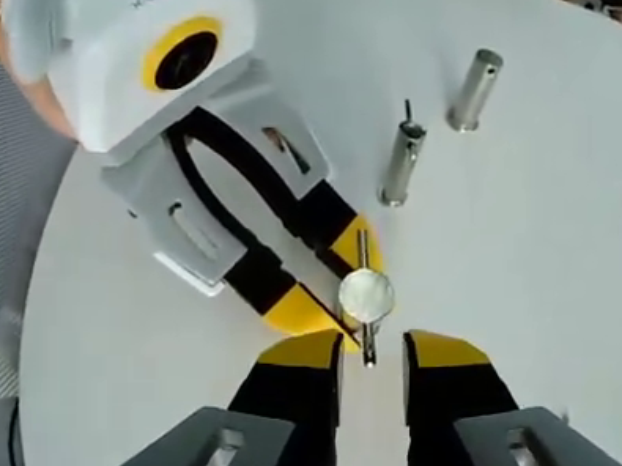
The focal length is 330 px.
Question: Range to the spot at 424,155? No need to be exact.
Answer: About 22 centimeters.

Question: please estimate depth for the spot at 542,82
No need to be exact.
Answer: About 25 centimeters.

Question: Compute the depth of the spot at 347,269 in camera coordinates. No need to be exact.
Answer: About 14 centimeters.

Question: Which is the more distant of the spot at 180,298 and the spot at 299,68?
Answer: The spot at 299,68.

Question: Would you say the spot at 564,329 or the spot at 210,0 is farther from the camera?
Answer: The spot at 564,329.

